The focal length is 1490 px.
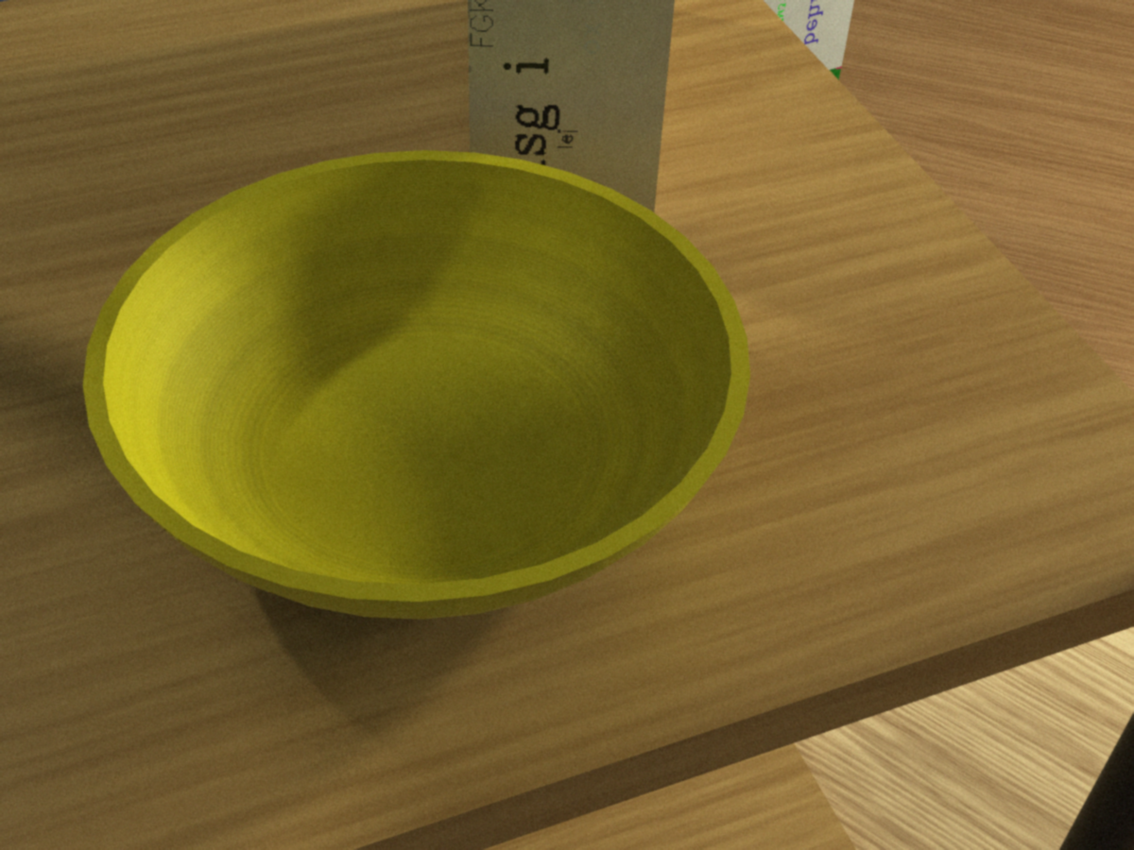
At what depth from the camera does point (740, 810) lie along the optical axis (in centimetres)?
45.3

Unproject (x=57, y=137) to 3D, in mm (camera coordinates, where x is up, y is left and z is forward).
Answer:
(62, 109, 319)

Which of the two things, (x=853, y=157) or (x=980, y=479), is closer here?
(x=980, y=479)

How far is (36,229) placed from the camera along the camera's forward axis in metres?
0.297

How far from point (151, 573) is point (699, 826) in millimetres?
256

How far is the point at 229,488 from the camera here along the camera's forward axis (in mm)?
240

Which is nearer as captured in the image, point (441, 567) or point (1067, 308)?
point (441, 567)

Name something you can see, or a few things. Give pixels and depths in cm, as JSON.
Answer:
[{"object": "bowl", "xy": [417, 382], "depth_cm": 26.4}]

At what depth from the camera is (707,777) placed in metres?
0.461

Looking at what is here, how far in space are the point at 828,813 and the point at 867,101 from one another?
422 mm

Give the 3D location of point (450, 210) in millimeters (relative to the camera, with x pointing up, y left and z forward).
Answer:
(40, 22, 275)

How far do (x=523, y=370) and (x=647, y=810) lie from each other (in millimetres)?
227

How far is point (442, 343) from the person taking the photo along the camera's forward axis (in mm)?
271

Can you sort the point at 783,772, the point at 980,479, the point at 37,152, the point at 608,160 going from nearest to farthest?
the point at 980,479
the point at 608,160
the point at 37,152
the point at 783,772

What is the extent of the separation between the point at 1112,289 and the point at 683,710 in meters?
0.501

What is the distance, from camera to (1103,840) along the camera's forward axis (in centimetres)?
31.0

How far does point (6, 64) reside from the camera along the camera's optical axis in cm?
33.8

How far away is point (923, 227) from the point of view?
12.11 inches
